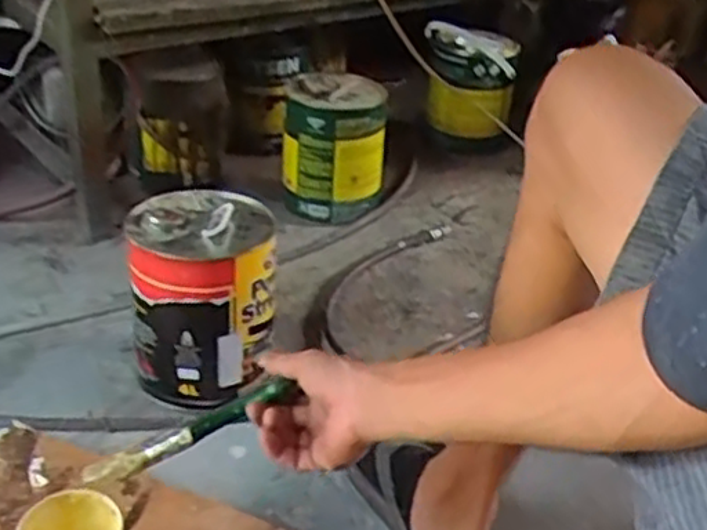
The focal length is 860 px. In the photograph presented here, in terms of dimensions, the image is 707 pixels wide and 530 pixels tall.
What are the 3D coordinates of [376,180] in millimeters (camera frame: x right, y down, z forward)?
(40, -147, 1498)

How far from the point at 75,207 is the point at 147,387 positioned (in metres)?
0.470

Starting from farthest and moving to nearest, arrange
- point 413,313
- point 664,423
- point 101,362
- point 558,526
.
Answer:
point 413,313 → point 101,362 → point 558,526 → point 664,423

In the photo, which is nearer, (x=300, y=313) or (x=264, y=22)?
(x=300, y=313)

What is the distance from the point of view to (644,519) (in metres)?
0.468

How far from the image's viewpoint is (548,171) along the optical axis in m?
0.619

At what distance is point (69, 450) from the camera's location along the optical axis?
3.046ft

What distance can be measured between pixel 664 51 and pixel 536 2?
0.459 m

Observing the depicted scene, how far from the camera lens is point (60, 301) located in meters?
1.206

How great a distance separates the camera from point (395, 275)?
1.300 metres

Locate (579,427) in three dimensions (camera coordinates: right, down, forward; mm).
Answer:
(122, 88, 463)

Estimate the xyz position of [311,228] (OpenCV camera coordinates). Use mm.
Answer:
(-69, -60, 1423)

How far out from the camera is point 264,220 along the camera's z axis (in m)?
1.013

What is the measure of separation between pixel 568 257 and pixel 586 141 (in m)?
0.092

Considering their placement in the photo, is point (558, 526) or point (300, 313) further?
point (300, 313)

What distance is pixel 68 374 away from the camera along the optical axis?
3.498 ft

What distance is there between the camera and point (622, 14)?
2.170 m

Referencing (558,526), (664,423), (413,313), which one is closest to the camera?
(664,423)

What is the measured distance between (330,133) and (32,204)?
49.1 cm

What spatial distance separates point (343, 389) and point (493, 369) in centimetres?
12.8

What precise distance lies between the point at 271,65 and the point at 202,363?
81.9 centimetres

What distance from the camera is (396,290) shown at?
4.147ft

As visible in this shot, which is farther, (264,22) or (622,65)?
(264,22)
